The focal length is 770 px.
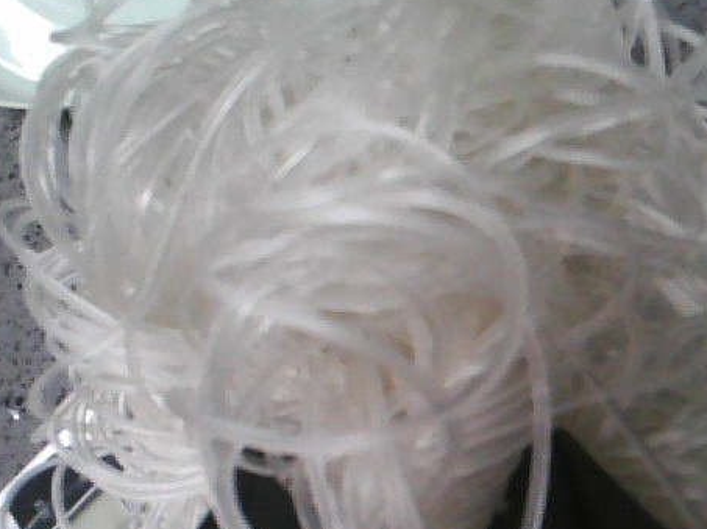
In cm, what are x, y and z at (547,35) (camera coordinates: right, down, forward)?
(3.0, -3.5, 11.9)

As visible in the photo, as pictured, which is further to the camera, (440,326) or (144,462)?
(144,462)

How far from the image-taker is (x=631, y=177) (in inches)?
4.66

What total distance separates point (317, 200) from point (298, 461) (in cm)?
3.4

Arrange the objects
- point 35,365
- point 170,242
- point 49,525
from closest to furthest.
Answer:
point 170,242 → point 49,525 → point 35,365

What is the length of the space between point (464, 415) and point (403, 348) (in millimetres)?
12

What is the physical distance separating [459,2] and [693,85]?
4.13 inches

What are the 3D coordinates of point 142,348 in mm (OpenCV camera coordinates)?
(-31, 12, 115)

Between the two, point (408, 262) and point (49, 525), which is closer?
point (408, 262)

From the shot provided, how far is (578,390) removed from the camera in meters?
0.11

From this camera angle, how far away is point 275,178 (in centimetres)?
11.1

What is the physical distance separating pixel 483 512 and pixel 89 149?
0.267ft

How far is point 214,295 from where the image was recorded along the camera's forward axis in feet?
0.35

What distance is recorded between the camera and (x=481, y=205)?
0.10 m

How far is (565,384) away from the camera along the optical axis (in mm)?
105

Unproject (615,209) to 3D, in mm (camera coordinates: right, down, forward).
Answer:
(40, -8, 117)

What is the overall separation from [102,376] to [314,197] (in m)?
0.05

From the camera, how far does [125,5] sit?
0.25m

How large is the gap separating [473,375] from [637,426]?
2.8cm

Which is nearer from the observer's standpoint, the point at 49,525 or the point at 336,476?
the point at 336,476

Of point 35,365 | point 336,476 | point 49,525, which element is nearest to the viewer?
point 336,476

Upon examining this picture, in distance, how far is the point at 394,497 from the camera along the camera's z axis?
92 millimetres

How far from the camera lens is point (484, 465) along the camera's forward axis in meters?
0.10
